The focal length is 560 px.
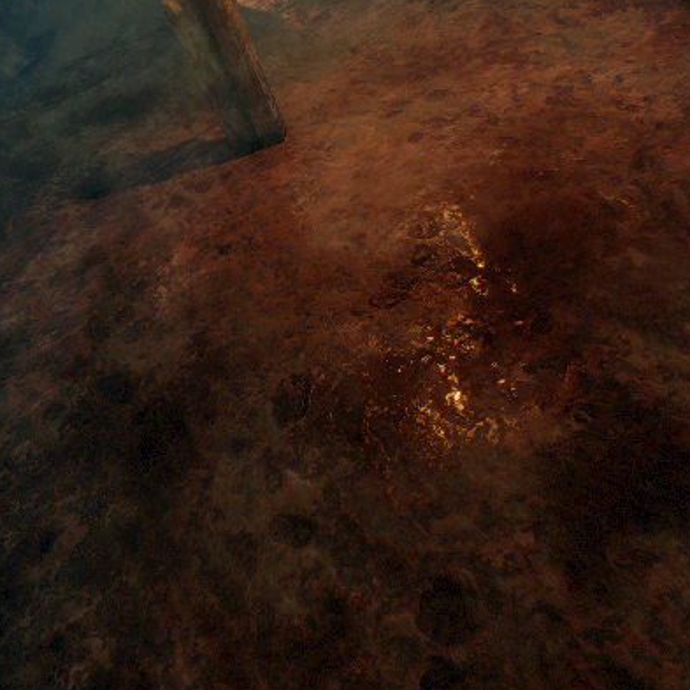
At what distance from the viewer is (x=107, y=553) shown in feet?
9.39

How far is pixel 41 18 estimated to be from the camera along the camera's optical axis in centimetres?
1009

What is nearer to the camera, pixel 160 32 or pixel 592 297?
pixel 592 297

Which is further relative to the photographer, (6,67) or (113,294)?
(6,67)

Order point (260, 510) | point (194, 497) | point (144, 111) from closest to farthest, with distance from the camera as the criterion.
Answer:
point (260, 510)
point (194, 497)
point (144, 111)

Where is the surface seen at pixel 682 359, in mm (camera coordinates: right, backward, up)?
(1485, -2592, -40)

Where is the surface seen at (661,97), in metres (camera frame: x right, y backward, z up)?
(2.13, -3.68, 1.68)

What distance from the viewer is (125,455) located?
3.21 m

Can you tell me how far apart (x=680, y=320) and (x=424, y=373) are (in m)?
1.21

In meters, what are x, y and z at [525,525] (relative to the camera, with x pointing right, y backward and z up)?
(0.68, -2.30, -0.66)

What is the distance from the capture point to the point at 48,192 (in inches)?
220

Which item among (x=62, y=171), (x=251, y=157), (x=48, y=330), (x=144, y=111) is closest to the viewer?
(x=48, y=330)

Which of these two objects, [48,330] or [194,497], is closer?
[194,497]

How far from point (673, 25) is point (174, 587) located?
506 cm

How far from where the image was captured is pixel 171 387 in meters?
3.44

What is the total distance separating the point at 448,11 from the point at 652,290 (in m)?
4.21

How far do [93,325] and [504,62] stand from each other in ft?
13.0

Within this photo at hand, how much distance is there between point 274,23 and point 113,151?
2.86 meters

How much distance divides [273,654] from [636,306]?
222 cm

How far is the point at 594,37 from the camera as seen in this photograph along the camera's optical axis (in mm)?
4374

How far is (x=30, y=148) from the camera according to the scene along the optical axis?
6.77 meters

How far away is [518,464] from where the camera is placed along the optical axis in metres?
2.44

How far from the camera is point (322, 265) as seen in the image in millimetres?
3641
